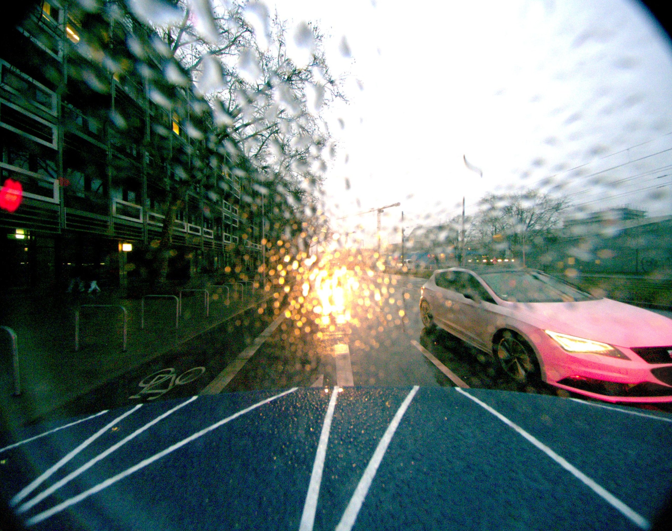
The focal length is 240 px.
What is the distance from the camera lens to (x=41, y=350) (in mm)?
4747

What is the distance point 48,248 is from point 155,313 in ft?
41.5

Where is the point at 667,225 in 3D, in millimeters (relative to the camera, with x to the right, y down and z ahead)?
(40656, -5182, 29021)

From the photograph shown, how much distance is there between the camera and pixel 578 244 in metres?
40.3

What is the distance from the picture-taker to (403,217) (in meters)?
37.9

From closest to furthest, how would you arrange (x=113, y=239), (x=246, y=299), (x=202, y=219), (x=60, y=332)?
(x=60, y=332) → (x=246, y=299) → (x=113, y=239) → (x=202, y=219)

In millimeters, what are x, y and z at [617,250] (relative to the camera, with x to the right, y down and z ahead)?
(40943, -2605, 34533)

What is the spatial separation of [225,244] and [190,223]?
5757 millimetres

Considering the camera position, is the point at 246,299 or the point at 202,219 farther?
the point at 202,219

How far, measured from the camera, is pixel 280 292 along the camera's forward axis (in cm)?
1572

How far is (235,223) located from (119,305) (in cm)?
2408

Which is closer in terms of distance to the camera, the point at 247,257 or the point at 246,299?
the point at 246,299

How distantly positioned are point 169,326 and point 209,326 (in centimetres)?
111

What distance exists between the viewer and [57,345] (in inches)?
199

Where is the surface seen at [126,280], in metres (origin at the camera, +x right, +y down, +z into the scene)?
(-14.62, 0.87, 16.39)

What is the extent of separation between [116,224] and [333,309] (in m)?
14.4

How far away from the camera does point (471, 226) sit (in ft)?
192

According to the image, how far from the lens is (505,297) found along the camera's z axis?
442cm

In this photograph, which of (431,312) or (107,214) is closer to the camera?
(431,312)

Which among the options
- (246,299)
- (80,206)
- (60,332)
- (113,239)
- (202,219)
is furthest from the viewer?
(202,219)

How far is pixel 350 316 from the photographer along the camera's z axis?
7714 mm

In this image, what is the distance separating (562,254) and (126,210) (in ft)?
203

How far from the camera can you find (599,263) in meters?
36.8
